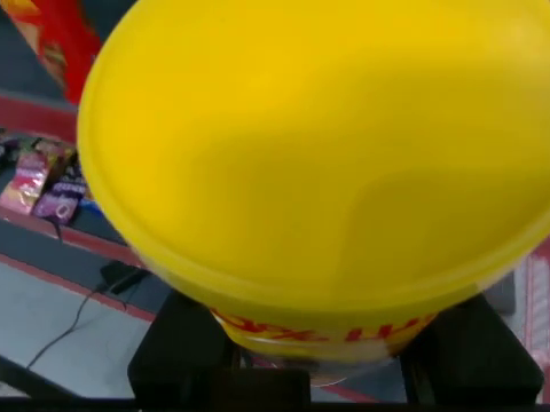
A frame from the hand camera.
[request] The surface at (x=60, y=92) is how far from the camera?
[reply] 45.6cm
[request] closer to camera: the surface at (x=135, y=323) or the surface at (x=40, y=166)?
[reply] the surface at (x=40, y=166)
[request] Tell me the distance between the camera and the surface at (x=52, y=107).
[reply] 44.3cm
